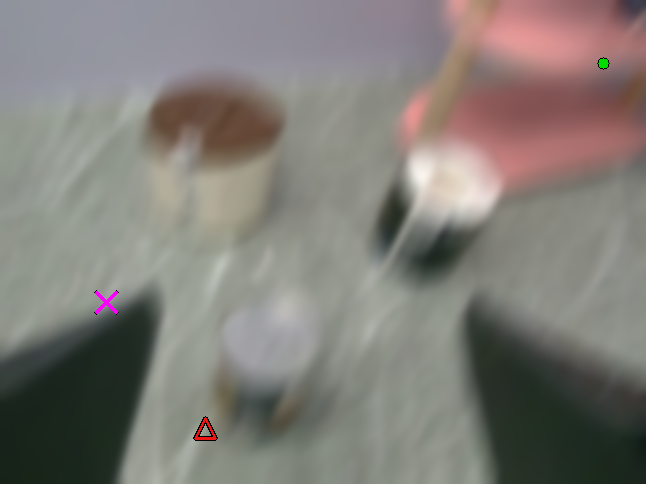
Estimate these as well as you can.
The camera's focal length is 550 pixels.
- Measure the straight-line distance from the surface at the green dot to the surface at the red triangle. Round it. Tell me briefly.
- It comes to 51 cm.
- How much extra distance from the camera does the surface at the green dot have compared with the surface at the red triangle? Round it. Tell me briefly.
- Approximately 10 cm.
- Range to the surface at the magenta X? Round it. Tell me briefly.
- Around 49 cm.
